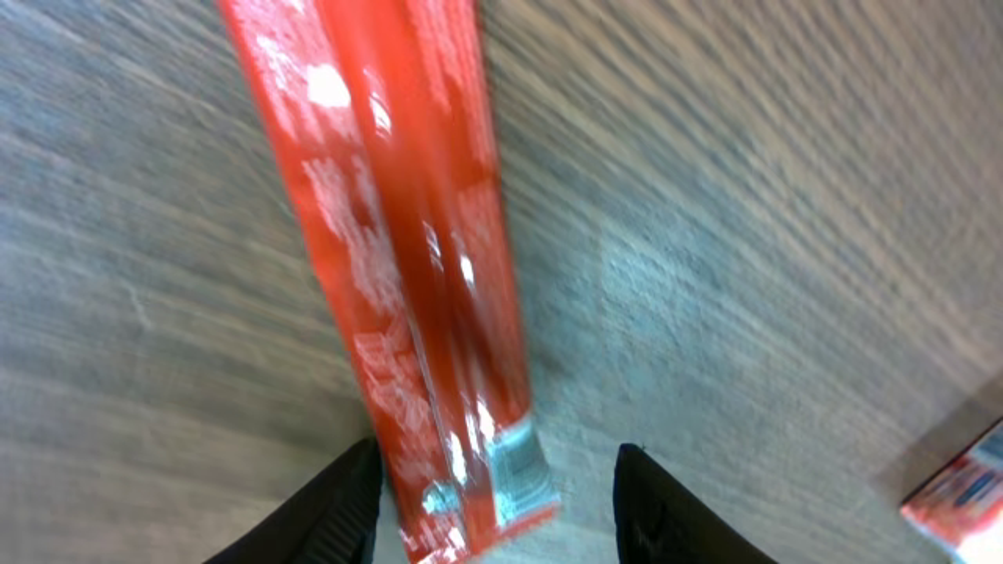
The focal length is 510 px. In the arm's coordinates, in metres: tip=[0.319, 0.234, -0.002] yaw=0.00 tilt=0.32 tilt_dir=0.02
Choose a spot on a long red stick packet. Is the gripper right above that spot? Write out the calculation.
Long red stick packet: pixel (364, 69)
Going straight down, the gripper lands at: (488, 451)
Offset right in the picture ≈ -0.016 m
Offset up in the picture ≈ 0.069 m
Picture right, in the arm's axes = (cos(yaw), sin(yaw)) = (cos(0.00), sin(0.00)) = (1.000, 0.000)
Picture up, in the arm's axes = (-sin(yaw), cos(yaw)) = (0.000, 1.000)
Move = offset right × picture right + offset up × picture up = -0.016 × (1.000, 0.000) + 0.069 × (0.000, 1.000) = (-0.016, 0.069) m
Goal = tip + move = (0.319, 0.234) + (-0.016, 0.069) = (0.303, 0.303) m
Distance to move = √((-0.016)² + 0.069²) = 0.071 m
Lined up (within 0.02 m)? 0.071 ≥ 0.02, so no
